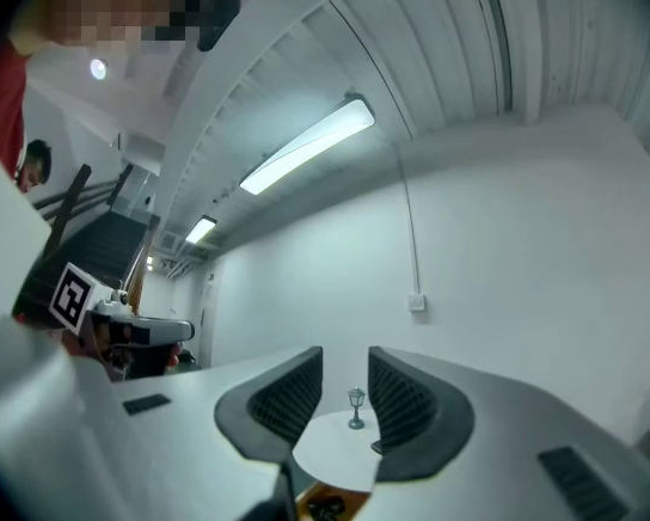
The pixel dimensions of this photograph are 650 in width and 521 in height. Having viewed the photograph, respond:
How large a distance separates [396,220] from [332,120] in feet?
2.393

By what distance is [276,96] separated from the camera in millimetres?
1000

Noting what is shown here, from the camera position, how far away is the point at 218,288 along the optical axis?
2.743 m

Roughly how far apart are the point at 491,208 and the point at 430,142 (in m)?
0.720

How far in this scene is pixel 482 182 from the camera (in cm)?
79.6

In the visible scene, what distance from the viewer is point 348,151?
57.15 inches

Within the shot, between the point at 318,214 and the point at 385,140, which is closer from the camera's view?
the point at 385,140

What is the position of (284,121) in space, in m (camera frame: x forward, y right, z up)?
(1.201, -0.334, 1.089)

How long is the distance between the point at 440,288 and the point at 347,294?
23.60 inches

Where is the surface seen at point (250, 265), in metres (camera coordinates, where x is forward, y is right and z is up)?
(2.217, -0.946, -0.069)

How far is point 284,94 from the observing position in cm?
99.0

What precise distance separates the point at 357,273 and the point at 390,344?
50.5 centimetres

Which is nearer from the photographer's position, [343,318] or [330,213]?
[343,318]

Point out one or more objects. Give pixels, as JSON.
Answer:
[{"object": "hair dryer", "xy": [327, 513]}]

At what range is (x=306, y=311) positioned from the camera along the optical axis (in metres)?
1.414

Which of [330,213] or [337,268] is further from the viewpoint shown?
[330,213]

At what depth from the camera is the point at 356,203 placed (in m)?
1.395

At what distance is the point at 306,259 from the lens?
158.5 cm
